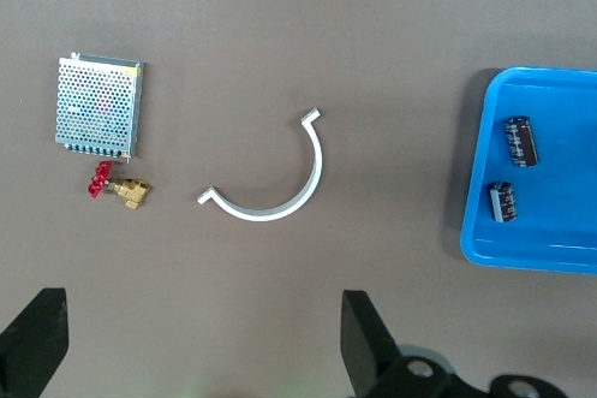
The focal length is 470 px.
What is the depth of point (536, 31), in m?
0.583
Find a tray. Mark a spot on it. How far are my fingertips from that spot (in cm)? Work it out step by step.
Where the fingertips would meet: at (204, 315), depth ≈ 16.4 cm
Tray: at (567, 207), depth ≈ 62.6 cm
Ahead = object depth − fingertip depth = 62.6 − 16.4 = 46.2 cm
Right of the fingertips ≈ 46.4 cm
Down from the fingertips ≈ 2.9 cm
Straight-line distance = √(ahead² + right² + down²) = √(46.2² + 46.4² + 2.9²) = 65.5 cm
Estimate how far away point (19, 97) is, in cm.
63.1
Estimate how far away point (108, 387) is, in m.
0.718
